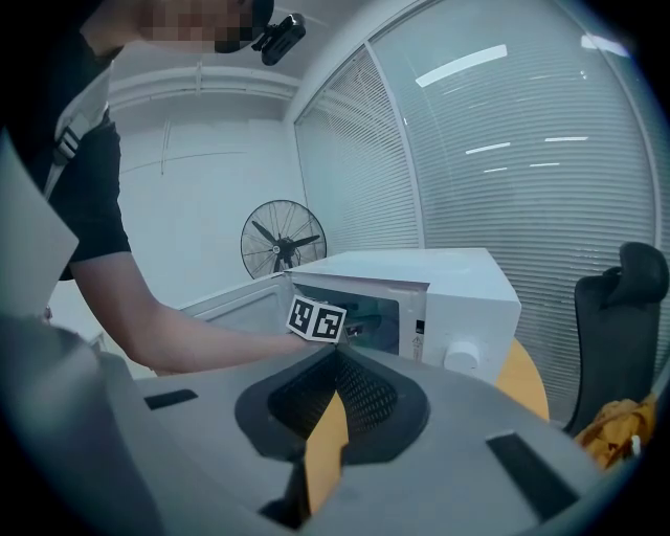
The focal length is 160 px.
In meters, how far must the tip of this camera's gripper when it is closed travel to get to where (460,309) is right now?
0.132

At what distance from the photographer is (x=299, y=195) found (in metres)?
1.457

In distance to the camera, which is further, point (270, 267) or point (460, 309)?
point (270, 267)

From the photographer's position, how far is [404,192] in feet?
2.379

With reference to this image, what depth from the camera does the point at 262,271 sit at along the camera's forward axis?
1268 mm

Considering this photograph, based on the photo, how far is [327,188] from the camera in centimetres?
117.9

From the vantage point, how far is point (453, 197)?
1.812 ft

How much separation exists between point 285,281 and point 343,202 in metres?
0.873

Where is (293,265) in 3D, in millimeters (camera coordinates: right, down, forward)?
(-362, -12, 1316)

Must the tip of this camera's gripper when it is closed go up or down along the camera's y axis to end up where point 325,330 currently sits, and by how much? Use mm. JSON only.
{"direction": "down", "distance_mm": 57}

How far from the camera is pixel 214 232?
121.6 centimetres

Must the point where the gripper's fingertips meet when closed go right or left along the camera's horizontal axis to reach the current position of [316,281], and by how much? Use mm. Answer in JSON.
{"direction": "left", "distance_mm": 34}

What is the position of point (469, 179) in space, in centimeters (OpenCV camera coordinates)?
(53.9, -35.3, 47.8)

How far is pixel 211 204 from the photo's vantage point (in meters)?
1.177

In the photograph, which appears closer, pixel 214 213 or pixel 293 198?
pixel 214 213

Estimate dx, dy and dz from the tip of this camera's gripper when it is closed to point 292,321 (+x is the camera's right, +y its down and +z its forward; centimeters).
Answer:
(-7.5, 5.0, 17.5)

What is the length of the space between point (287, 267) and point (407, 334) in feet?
3.944

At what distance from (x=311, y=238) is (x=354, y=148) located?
2.286ft

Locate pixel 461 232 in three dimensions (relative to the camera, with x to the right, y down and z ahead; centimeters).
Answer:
(53.6, -14.6, 56.9)

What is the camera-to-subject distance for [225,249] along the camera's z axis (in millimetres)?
1284

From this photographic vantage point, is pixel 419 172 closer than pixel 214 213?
Yes

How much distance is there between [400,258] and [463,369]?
248 mm

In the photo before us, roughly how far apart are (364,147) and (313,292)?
917 mm

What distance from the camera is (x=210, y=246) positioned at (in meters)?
1.210

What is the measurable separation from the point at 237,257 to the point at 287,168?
1072 mm

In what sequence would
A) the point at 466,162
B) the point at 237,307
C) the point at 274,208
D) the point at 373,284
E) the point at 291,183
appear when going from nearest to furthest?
the point at 373,284 < the point at 237,307 < the point at 466,162 < the point at 274,208 < the point at 291,183

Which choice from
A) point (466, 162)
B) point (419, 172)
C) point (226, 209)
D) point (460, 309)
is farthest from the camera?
point (226, 209)
